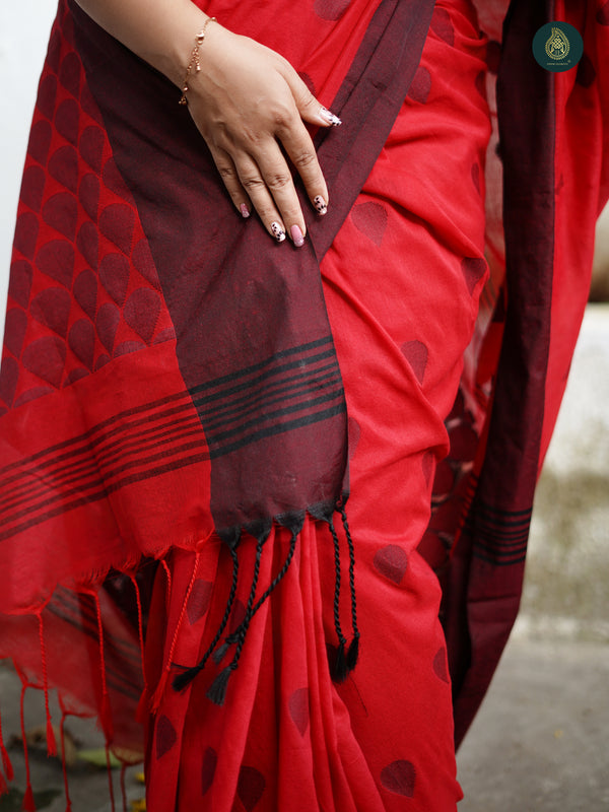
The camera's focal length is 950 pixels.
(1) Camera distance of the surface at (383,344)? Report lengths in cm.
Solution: The surface at (383,344) sits about 68.5 centimetres away.
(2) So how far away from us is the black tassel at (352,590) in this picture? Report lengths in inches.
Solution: Around 25.6 inches.
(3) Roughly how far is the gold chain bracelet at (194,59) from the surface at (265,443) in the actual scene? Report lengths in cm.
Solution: I get 26.3 centimetres.
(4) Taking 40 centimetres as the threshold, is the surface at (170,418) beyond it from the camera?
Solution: Yep.
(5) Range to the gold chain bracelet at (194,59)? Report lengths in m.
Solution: The camera is 0.638 metres from the gold chain bracelet at (194,59).
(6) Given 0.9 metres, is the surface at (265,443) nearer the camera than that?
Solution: Yep.
